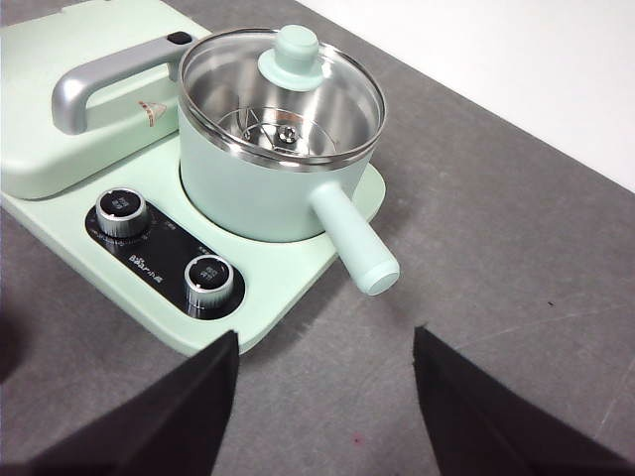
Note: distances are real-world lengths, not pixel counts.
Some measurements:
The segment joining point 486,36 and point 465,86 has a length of 78 mm.
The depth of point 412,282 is 445 mm.
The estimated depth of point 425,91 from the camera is 683 mm.
